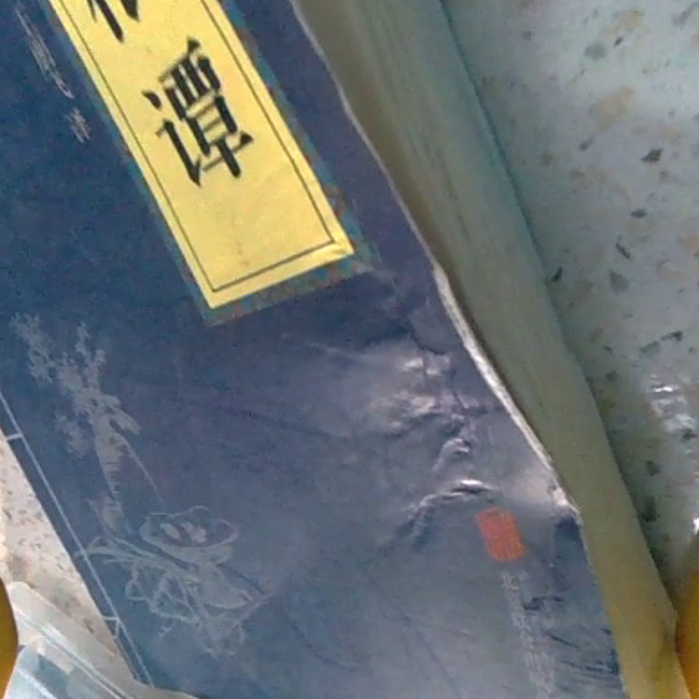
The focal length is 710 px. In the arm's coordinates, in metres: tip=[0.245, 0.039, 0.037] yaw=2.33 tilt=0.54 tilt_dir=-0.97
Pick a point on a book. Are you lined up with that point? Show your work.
Book: pixel (297, 412)
Spot straight below the gripper: (389, 555)
Gap right in the picture ≈ -0.015 m
Gap up in the picture ≈ 0.019 m
Picture right, in the arm's axes = (cos(yaw), sin(yaw)) = (cos(2.33), sin(2.33)) = (-0.688, 0.725)
Picture up, in the arm's axes = (-sin(yaw), cos(yaw)) = (-0.725, -0.688)
Move = gap right × picture right + gap up × picture up = -0.015 × (-0.688, 0.725) + 0.019 × (-0.725, -0.688) = (-0.003, -0.024) m
Goal = tip + move = (0.245, 0.039) + (-0.003, -0.024) = (0.242, 0.015) m
Distance to move = √((-0.003)² + (-0.024)²) = 0.024 m
Lined up (within 0.02 m)? 0.024 ≥ 0.02, so no
